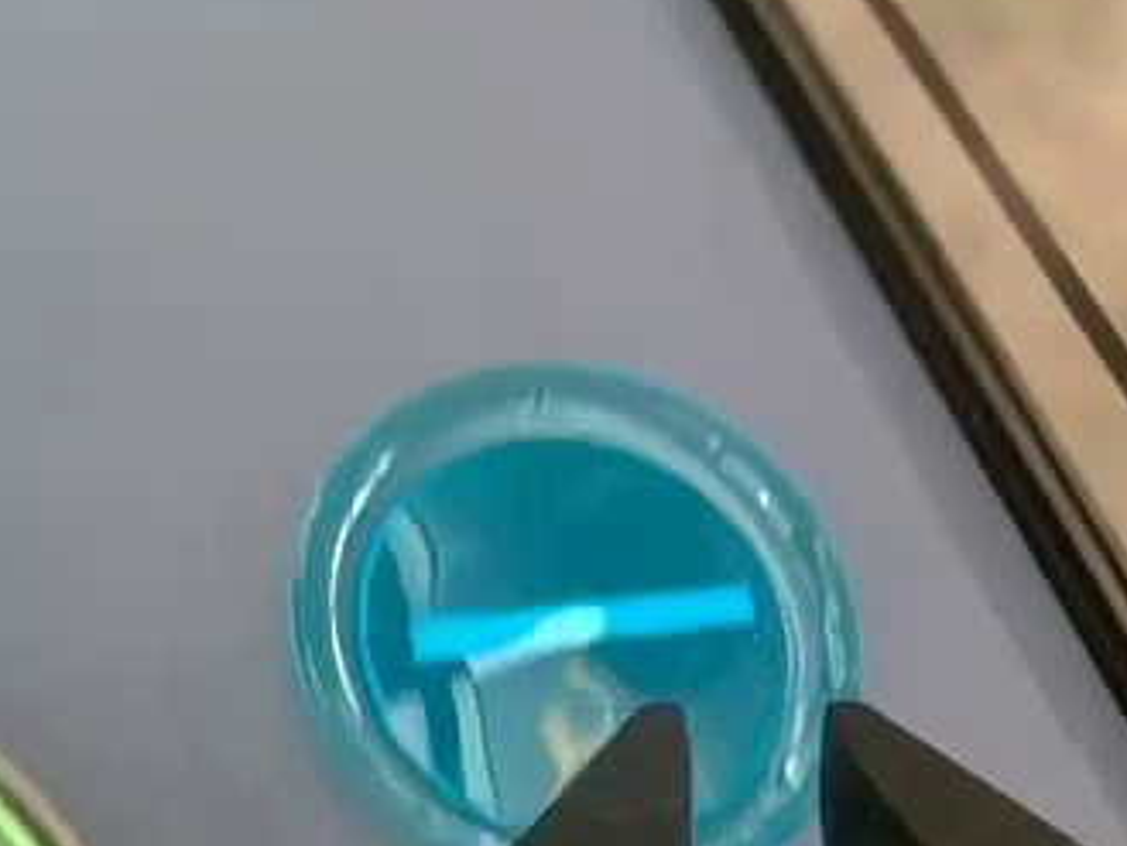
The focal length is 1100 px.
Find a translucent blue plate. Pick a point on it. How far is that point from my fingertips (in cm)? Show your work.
Where the fingertips would meet: at (750, 778), depth ~ 10.9 cm
Translucent blue plate: at (570, 570), depth ~ 32.4 cm
Forward = object depth - fingertip depth = 32.4 - 10.9 = 21.5 cm
Right of the fingertips ~ -3.2 cm
Down from the fingertips ~ -2.5 cm
Distance = sqrt(forward**2 + right**2 + down**2) = sqrt(21.5**2 + (-3.2)**2 + (-2.5)**2) = 21.9 cm
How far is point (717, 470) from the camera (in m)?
0.350
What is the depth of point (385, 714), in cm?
28.6
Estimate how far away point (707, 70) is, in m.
0.467
